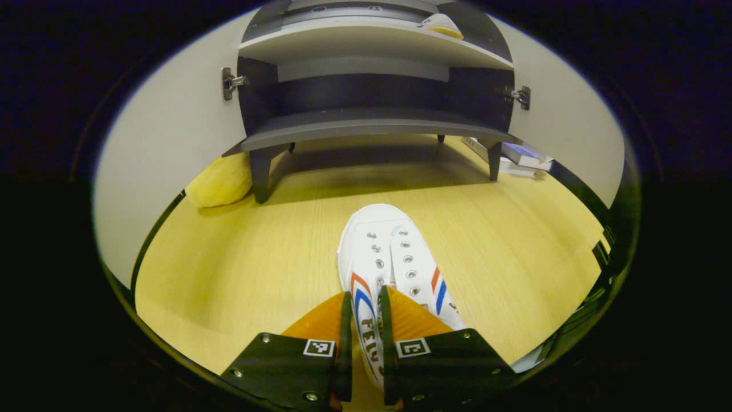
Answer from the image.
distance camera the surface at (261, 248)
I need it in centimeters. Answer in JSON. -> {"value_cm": 21.2}
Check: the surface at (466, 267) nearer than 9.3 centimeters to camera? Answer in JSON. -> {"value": false}
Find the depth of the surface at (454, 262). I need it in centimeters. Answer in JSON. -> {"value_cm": 18.9}
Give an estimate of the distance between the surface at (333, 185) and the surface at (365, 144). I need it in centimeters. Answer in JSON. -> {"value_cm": 21.8}
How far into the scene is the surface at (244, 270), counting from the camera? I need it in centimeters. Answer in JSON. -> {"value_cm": 18.4}
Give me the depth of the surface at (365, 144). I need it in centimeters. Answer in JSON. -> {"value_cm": 46.8}
